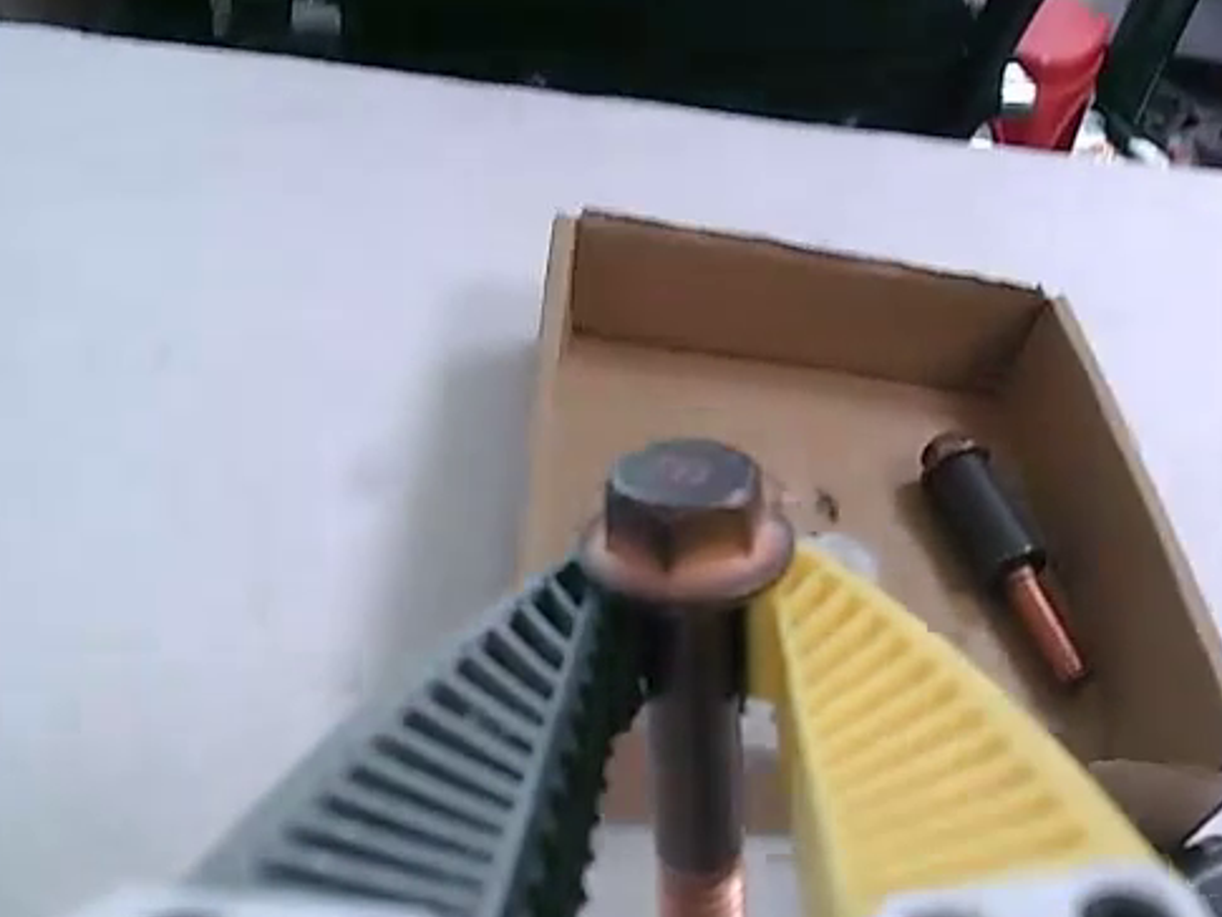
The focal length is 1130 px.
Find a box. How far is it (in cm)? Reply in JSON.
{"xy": [822, 361], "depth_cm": 34.6}
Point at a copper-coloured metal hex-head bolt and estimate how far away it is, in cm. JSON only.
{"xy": [689, 542], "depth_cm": 10.3}
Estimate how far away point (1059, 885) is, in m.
0.076
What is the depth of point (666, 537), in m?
0.103
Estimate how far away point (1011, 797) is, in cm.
8.5
